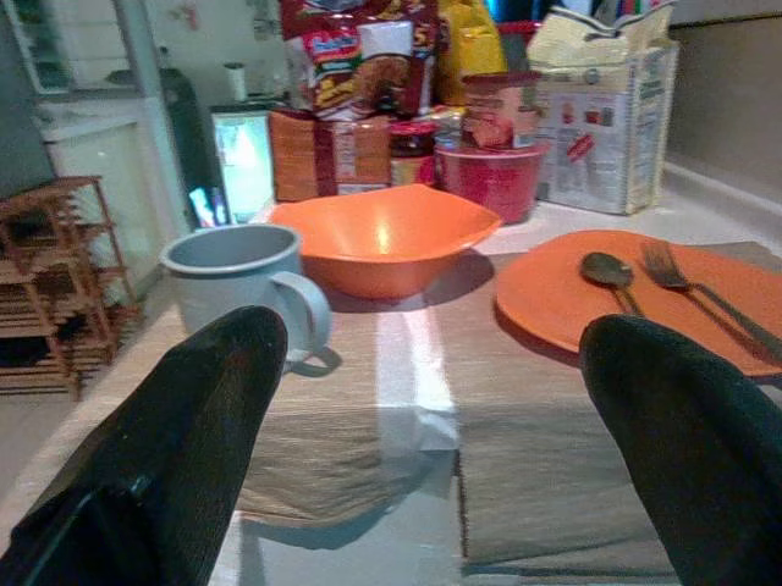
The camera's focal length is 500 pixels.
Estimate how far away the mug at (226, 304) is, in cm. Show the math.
Physical size ≈ 7.7 cm
Edge pixels: (183, 320), (304, 276)
Size in pixels = √((304 − 183)² + (320 − 276)²) = 129 px
Distance from the camera = focal length × physical size ÷ size in pixels = 500 × 7.7 ÷ 129 = 29.8 cm
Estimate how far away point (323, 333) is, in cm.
28.5
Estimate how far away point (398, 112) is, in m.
0.627
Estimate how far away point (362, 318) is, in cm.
38.1
